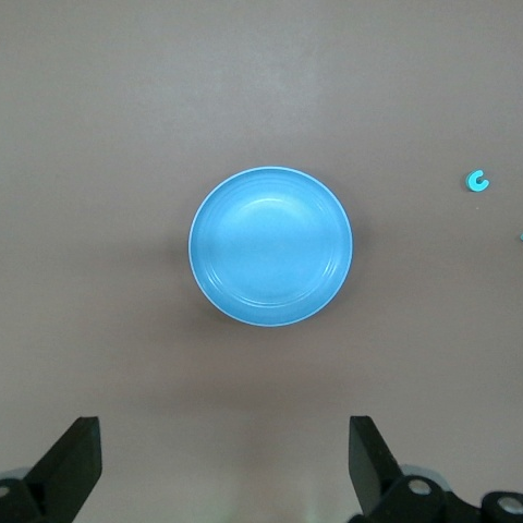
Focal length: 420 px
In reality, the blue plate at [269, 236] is 19.6 cm wide.
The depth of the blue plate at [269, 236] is 52.6 cm.
